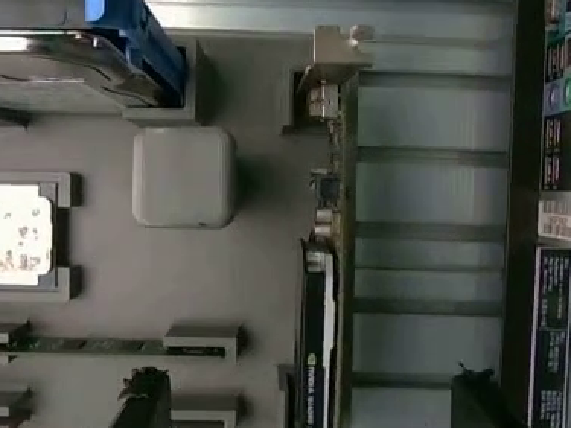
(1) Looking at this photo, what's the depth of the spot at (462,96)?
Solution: In camera coordinates, the spot at (462,96) has a depth of 31.5 centimetres.
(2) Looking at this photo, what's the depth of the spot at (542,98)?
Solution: In camera coordinates, the spot at (542,98) has a depth of 29.8 centimetres.
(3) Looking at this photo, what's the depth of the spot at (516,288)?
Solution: In camera coordinates, the spot at (516,288) has a depth of 30.3 centimetres.
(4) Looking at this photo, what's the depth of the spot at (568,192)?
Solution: In camera coordinates, the spot at (568,192) has a depth of 27.1 centimetres.
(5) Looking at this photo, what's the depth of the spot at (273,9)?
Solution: In camera coordinates, the spot at (273,9) has a depth of 31.2 centimetres.
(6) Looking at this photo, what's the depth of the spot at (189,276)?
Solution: In camera coordinates, the spot at (189,276) has a depth of 31.3 centimetres.
